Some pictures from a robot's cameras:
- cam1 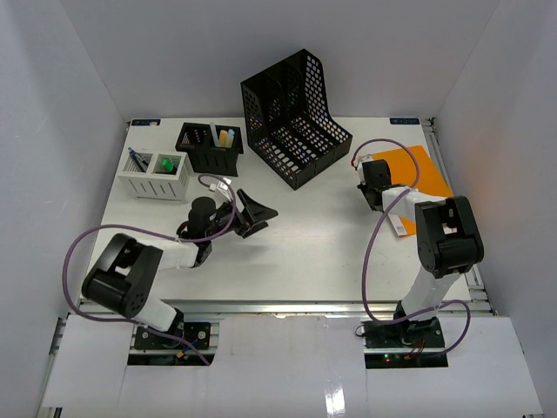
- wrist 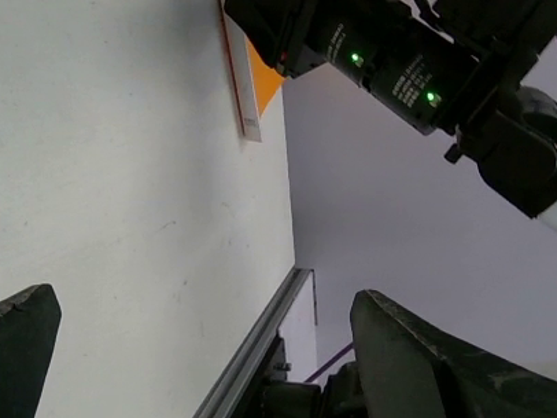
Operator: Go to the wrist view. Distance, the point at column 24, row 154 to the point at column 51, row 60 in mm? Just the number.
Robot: 53
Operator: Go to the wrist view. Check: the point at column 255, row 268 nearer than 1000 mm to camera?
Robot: yes
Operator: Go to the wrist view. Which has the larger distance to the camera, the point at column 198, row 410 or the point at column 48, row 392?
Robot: point at column 198, row 410
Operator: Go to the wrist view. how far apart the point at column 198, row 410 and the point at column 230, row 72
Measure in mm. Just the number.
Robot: 299
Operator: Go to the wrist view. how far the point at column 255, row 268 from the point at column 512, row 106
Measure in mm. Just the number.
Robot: 304
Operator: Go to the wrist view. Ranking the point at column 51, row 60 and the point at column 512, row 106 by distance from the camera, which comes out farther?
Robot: point at column 512, row 106
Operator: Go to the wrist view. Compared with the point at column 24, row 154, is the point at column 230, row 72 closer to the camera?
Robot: no
